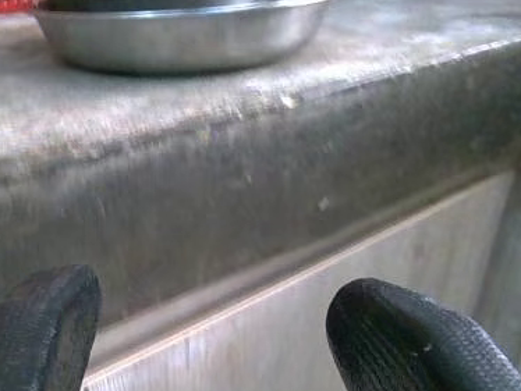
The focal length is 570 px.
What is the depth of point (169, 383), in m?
0.259
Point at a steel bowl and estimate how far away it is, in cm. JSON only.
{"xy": [183, 41], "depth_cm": 24.2}
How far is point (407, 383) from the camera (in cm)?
7.4
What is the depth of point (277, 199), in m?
0.249
